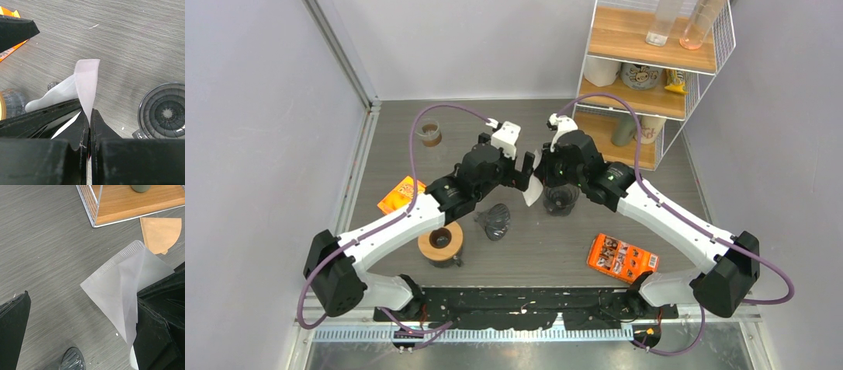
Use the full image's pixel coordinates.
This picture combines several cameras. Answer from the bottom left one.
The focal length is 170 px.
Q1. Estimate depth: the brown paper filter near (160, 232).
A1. About 44.4 cm.

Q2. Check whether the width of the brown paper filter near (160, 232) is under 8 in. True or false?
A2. True.

